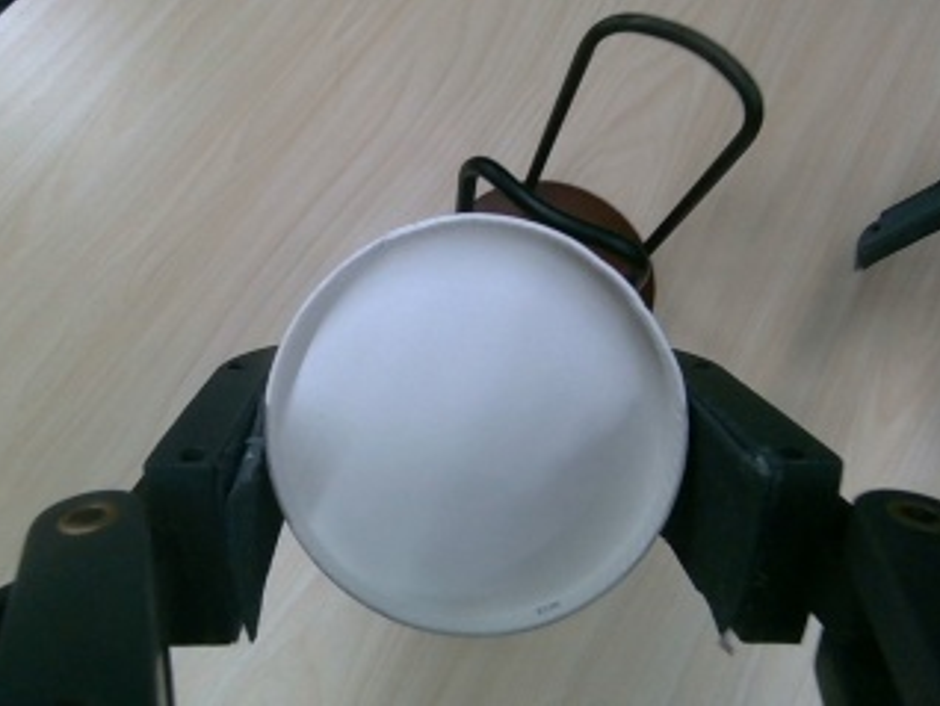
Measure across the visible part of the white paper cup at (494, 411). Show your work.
True size ≈ 5.3 cm
Endpoints: (310, 550), (641, 302)
Size in pixels = √((641 − 310)² + (550 − 302)²) = 414 px
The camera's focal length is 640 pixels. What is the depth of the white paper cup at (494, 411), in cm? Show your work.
Depth = focal length × true size / size in pixels = 640 × 5.3 / 414 = 8.2 cm
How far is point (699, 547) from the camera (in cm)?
8.3
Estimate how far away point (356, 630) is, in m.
0.28
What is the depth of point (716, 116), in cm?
35.7
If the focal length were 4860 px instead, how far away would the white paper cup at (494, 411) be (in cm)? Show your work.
Depth = focal length × true size / size in pixels = 4860 × 5.3 / 414 = 62.2 cm
